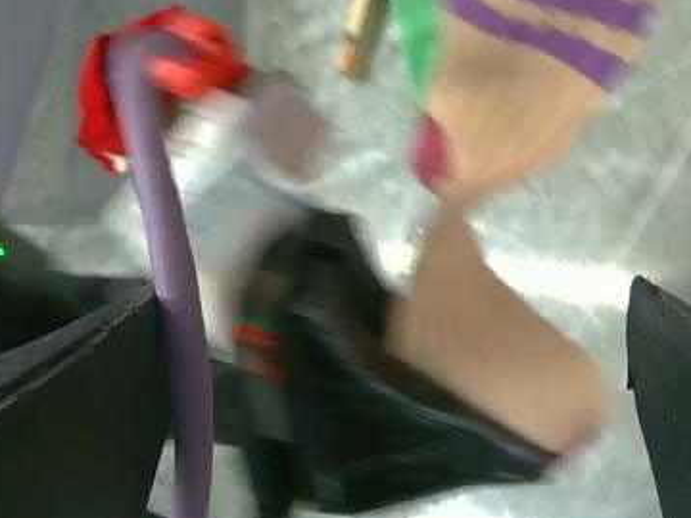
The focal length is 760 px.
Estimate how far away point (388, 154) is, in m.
0.587
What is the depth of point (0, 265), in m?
0.209
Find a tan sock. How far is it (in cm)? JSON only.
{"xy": [461, 329], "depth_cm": 26.9}
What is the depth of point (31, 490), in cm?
9.1
